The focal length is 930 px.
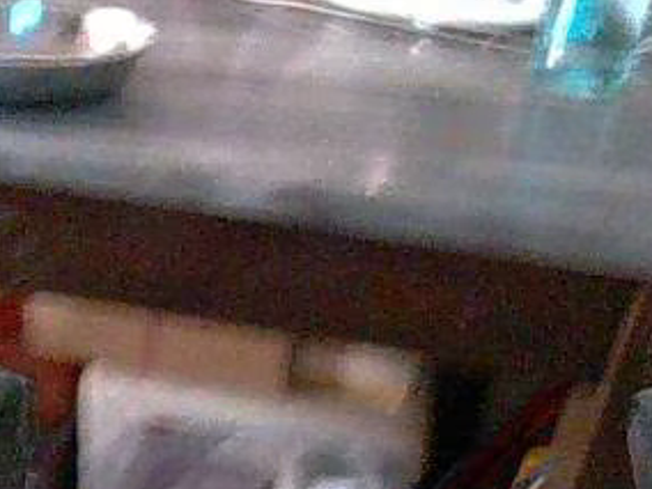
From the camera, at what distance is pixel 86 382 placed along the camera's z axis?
99.0 centimetres

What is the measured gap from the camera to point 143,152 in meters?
0.419

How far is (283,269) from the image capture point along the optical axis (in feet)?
1.462

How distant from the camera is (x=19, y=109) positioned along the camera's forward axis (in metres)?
0.456

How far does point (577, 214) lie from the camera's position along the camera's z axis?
0.415 m

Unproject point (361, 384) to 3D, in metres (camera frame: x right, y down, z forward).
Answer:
(0.038, 0.153, 1.011)

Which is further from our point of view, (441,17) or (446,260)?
(441,17)

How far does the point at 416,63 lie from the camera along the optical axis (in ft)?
2.199

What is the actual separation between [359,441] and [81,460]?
33.4 cm

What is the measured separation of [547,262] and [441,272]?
47 millimetres

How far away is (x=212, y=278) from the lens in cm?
45.4

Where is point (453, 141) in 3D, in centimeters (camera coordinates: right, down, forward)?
(6.4, -5.2, 49.4)

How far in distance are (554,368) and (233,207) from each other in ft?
0.573

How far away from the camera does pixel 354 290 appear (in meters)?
0.449

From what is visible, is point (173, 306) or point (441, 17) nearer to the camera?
point (173, 306)

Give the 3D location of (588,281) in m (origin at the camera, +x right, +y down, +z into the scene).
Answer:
(0.117, 0.017, 0.431)

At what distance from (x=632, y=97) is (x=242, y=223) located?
1.072ft

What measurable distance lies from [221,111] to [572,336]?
209mm

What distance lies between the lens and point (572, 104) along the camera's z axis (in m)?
0.604

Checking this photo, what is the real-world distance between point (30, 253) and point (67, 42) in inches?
5.58
